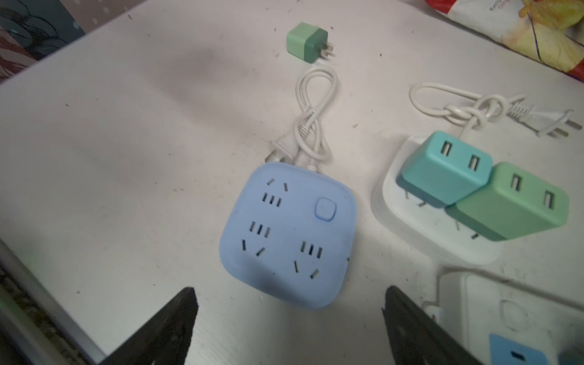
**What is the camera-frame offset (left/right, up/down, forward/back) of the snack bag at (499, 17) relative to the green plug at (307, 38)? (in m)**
right 0.278 m, then up 0.039 m, then forward 0.015 m

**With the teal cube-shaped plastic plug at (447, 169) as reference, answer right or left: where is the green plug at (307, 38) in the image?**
left

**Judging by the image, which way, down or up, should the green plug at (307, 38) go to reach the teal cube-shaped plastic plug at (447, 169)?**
down

